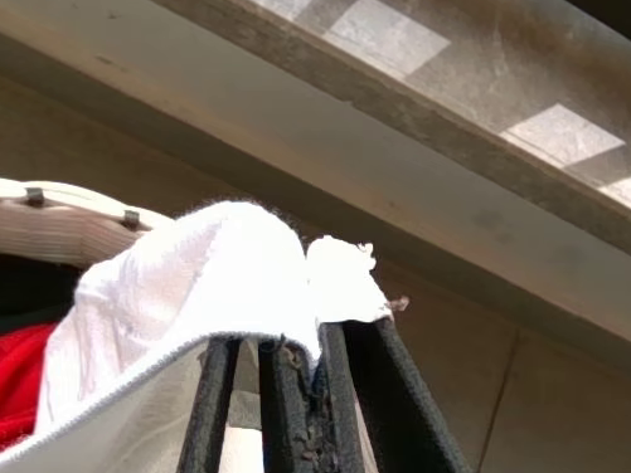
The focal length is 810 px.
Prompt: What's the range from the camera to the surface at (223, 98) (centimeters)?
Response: Approx. 59.7 centimeters.

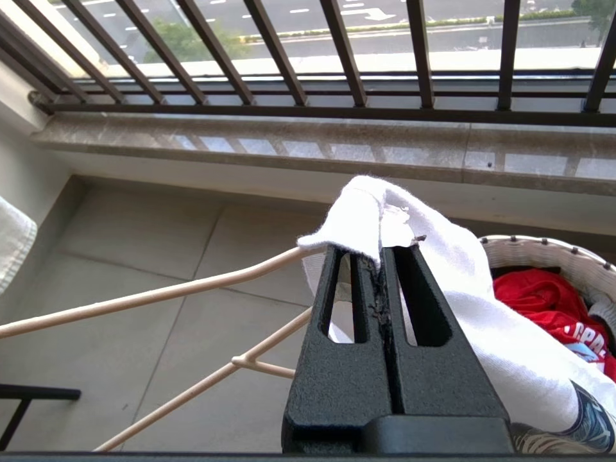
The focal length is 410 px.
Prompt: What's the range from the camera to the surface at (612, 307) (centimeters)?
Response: Approx. 53.2 centimeters.

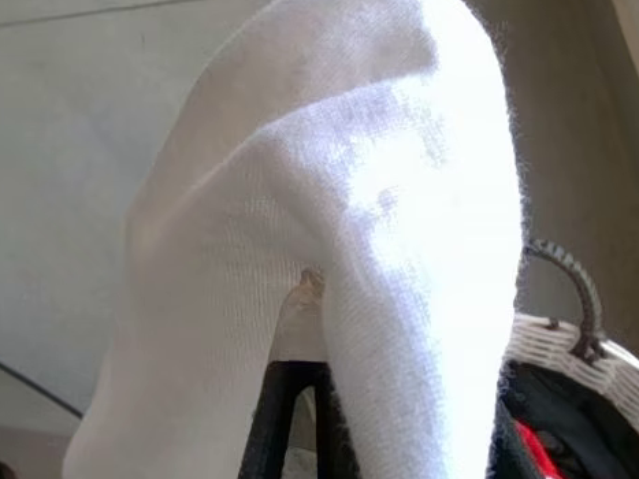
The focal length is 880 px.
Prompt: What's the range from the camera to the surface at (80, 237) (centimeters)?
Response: Approx. 105.5 centimeters.

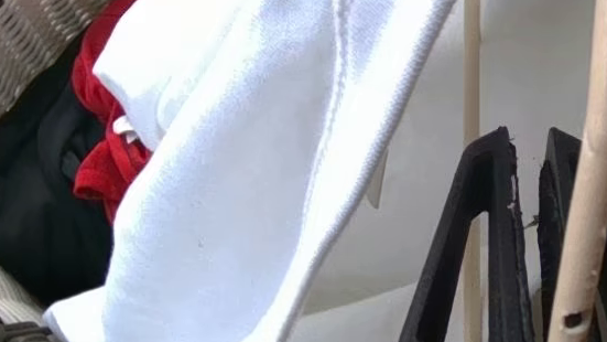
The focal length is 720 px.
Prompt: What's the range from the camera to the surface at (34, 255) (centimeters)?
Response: Approx. 51.2 centimeters.

